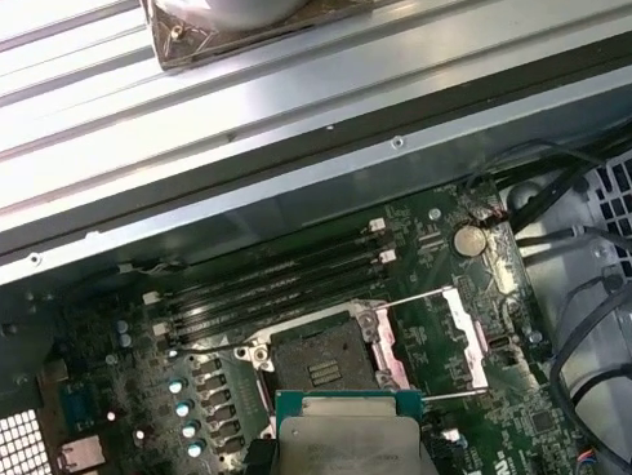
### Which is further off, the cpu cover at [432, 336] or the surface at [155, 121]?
The surface at [155, 121] is further away.

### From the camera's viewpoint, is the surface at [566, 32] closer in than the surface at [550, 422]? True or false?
False.

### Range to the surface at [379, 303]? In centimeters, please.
The surface at [379, 303] sits about 32.2cm away.

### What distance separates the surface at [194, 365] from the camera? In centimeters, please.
I'd say 32.4cm.

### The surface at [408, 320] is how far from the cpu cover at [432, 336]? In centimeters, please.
roughly 1.8cm

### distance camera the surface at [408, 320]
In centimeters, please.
Around 32.4cm.

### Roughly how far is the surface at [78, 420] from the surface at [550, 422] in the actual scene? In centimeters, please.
I get 29.6cm.

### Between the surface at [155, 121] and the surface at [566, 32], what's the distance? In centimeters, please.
They're about 29.8cm apart.

